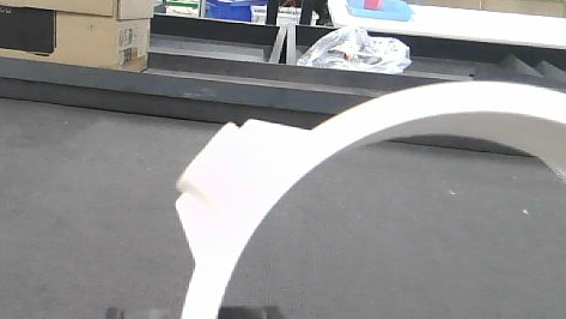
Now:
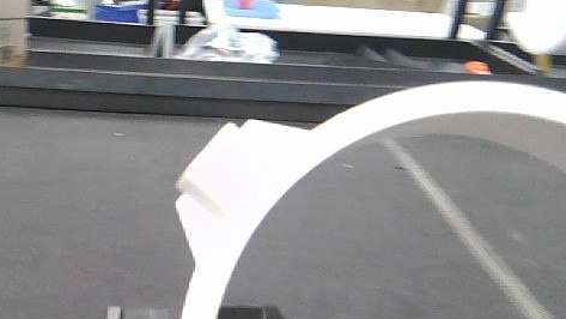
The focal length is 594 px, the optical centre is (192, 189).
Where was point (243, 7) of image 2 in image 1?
[369, 8]
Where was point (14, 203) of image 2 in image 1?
[138, 229]
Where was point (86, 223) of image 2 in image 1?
hidden
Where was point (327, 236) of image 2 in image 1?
[510, 304]
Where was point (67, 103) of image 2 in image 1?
[190, 113]
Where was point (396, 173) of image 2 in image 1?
out of view
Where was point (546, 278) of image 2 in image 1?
out of view
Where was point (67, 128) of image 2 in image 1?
[191, 142]
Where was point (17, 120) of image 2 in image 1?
[138, 129]
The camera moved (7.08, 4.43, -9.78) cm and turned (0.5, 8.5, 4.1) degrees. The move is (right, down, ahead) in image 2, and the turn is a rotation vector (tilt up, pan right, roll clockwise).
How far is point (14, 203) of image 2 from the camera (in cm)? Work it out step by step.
In image 1: (138, 229)
Lens distortion: small
With the camera's turn undone = (138, 229) rotated by (-0.5, -8.5, -4.1) degrees = (51, 242)
Parallax in y = 242 − 203 = 39 px
Pixels from centre = 242 − 189 = 53 px
Depth = (focal length × move down − pixels from centre × move ahead) / parallax = (594 × 4.43 − 53 × (-9.78)) / 39 = (2631.42 − (-518.34)) / 39 = 3149.76 / 39 = 80.8 cm
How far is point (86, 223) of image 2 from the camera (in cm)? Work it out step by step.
In image 1: hidden, so can't triangulate
Estimated depth ≈ 75.7 cm
